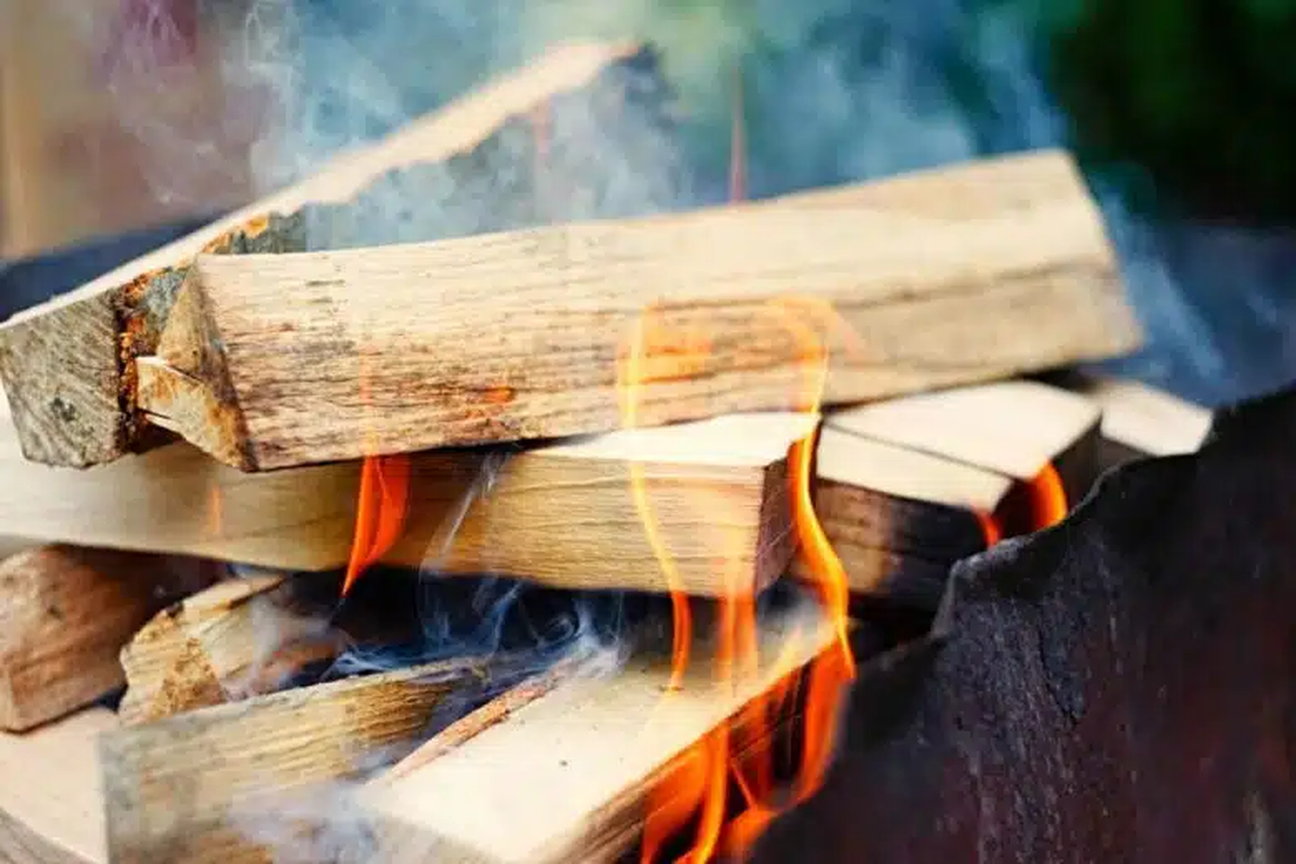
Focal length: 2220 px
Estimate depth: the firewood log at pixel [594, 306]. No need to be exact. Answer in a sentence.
Its depth is about 0.70 m.
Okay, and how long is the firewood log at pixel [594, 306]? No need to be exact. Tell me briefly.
Maybe 0.31 m.
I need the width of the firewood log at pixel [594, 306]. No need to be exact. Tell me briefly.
roughly 0.06 m
